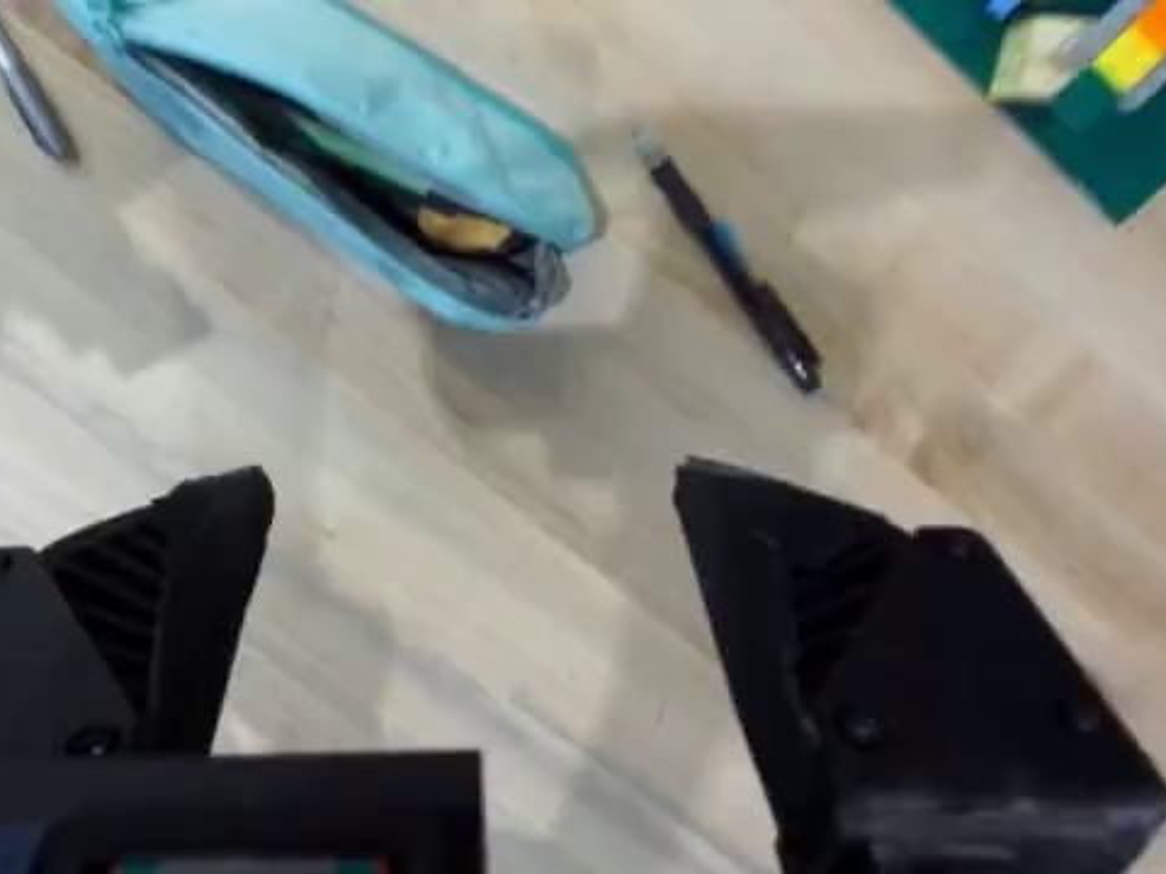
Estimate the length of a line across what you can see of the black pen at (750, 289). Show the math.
Actual span ≈ 13.9 cm
Opposite edges: (642, 137), (819, 386)
Span in pixels = sqrt((819 - 642)^2 + (386 - 137)^2) = 305 px
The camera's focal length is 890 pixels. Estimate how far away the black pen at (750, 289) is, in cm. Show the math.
Depth = focal length * actual span / span in pixels = 890 * 13.9 / 305 = 40.6 cm
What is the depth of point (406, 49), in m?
0.356
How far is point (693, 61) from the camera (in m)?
0.388
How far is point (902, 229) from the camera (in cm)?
39.5
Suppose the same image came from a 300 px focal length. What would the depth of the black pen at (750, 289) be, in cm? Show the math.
Depth = focal length * actual span / span in pixels = 300 * 13.9 / 305 = 13.7 cm
